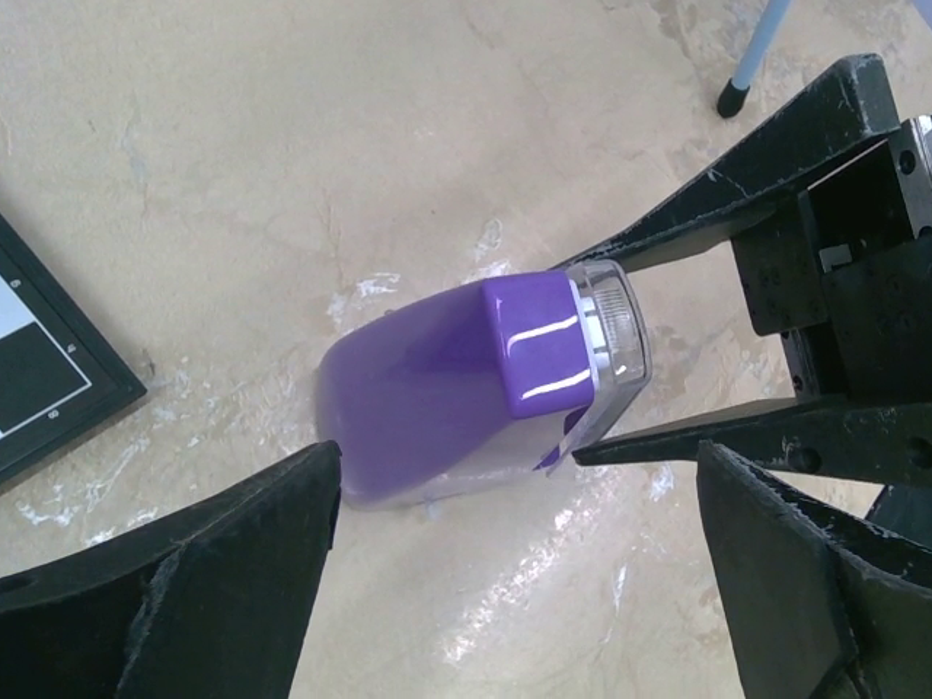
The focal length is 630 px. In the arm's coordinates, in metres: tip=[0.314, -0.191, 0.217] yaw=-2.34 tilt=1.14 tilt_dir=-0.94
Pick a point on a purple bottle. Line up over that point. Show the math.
Purple bottle: pixel (449, 385)
Going straight down, the gripper lands at: (465, 472)
Error right in the picture ≈ -0.011 m
Error up in the picture ≈ 0.023 m
Picture right, in the arm's axes = (cos(yaw), sin(yaw)) = (cos(-2.34), sin(-2.34)) = (-0.696, -0.718)
Picture up, in the arm's axes = (-sin(yaw), cos(yaw)) = (0.718, -0.696)
Move = error right × picture right + error up × picture up = -0.011 × (-0.696, -0.718) + 0.023 × (0.718, -0.696) = (0.024, -0.008) m
Target = tip + move = (0.314, -0.191) + (0.024, -0.008) = (0.338, -0.199) m
Length of the move = √(0.024² + (-0.008)²) = 0.025 m
Lined up already (within 0.02 m)? 0.025 ≥ 0.02, so no
